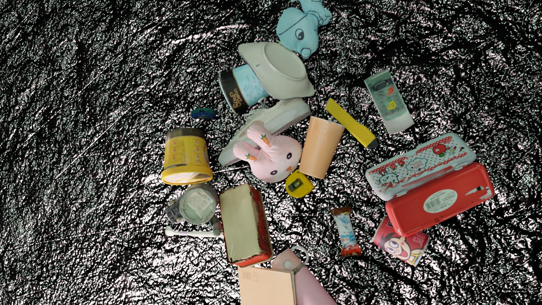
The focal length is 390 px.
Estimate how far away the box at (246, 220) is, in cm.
84.8
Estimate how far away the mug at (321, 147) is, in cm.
83.9
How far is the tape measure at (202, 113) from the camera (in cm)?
95.1
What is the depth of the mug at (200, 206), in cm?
87.6
